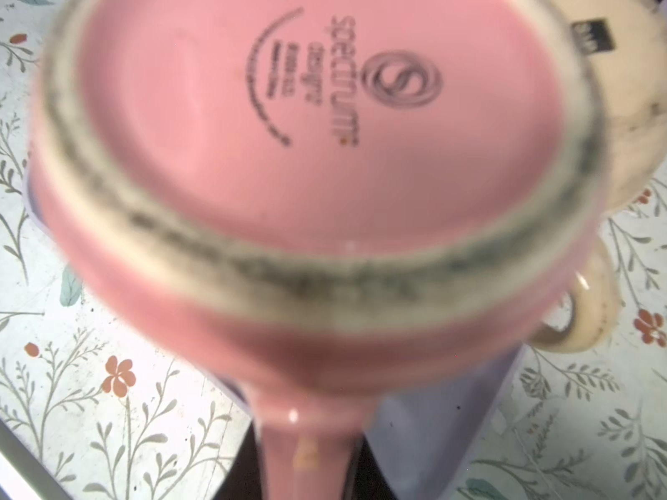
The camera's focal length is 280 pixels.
Distance, the surface at (139, 469) to the surface at (44, 457)? (in cm)
Answer: roughly 4.9 centimetres
Order the surface at (633, 77) and the surface at (242, 450) by distance to the camera: which is closest?
Answer: It's the surface at (242, 450).
What is the distance between the camera and the surface at (552, 434)? (in cm)
Answer: That's 15.9 centimetres.
How far away does the surface at (438, 455) sit from the point where this was shot? (in cm)
Answer: It's 14.5 centimetres away.
Taking 6 centimetres as the threshold, is the surface at (139, 469) beyond it from the camera?
Answer: Yes.
